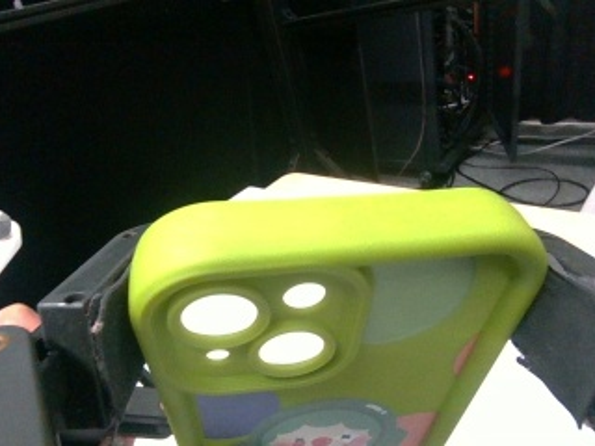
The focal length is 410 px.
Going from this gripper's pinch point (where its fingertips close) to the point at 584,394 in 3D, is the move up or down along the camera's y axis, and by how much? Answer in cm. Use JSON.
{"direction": "down", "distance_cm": 2.4}

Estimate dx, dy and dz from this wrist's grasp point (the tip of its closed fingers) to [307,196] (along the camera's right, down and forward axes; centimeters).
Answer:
(0.9, -4.9, 53.0)

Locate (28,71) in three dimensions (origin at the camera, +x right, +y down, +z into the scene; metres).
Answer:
(-0.620, -0.350, 0.910)

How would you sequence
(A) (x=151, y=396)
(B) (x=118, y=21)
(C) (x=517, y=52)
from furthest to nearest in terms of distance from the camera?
(C) (x=517, y=52)
(B) (x=118, y=21)
(A) (x=151, y=396)

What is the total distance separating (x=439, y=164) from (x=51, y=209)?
4.707 feet

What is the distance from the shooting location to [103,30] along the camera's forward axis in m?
1.03

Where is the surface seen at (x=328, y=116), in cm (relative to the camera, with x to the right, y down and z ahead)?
(12.3, -43.2, 163.0)

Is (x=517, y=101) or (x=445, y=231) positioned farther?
(x=517, y=101)

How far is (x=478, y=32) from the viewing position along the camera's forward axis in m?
1.78

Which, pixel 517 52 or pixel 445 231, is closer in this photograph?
pixel 445 231

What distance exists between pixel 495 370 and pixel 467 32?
1.87 metres

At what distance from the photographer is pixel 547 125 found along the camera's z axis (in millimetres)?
1963

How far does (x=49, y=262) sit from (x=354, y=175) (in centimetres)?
117.2

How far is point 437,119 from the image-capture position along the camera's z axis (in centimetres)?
160.3

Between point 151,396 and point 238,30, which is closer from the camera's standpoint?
point 151,396

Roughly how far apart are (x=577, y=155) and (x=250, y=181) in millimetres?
1374

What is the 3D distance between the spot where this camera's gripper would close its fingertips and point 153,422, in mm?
84

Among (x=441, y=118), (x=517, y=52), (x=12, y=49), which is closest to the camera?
(x=12, y=49)

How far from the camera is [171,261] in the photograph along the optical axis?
7.0cm

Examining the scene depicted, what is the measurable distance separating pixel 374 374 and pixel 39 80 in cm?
110.4

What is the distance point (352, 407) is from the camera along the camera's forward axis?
0.11 meters

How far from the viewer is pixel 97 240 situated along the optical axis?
3.619 ft

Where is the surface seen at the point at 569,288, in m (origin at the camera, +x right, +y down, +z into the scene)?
(0.048, 0.012, 0.071)

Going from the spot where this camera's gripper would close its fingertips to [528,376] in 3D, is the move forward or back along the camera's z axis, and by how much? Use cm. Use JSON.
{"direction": "forward", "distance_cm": 17.8}

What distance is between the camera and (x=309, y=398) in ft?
0.34

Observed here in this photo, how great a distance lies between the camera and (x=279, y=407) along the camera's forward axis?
4.12 inches

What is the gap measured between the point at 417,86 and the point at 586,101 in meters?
0.94
